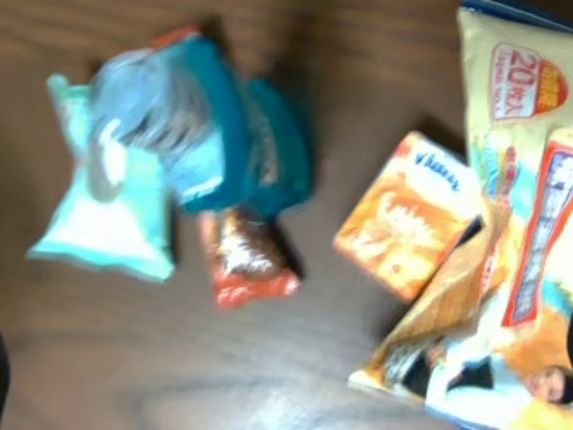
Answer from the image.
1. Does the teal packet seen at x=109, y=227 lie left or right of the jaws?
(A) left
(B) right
A
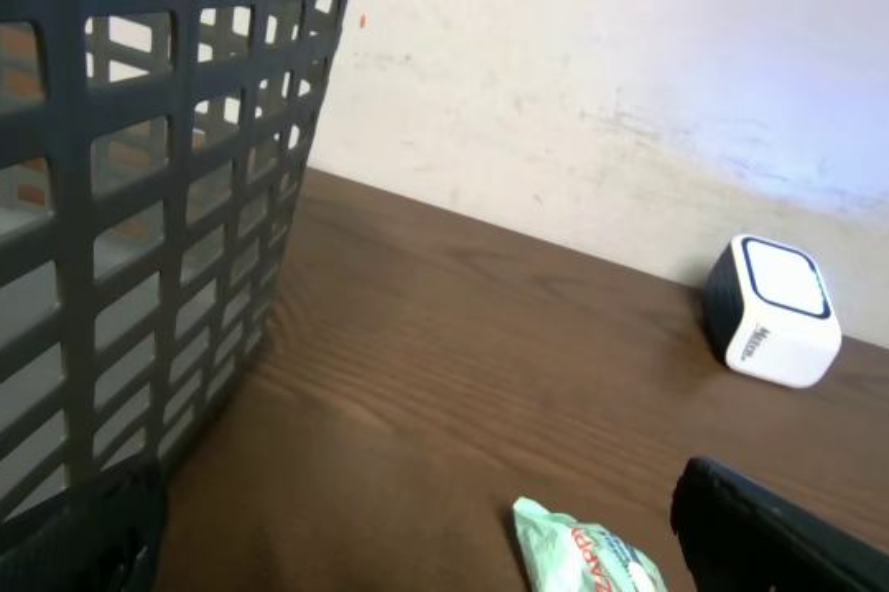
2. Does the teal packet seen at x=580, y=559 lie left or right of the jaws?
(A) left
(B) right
B
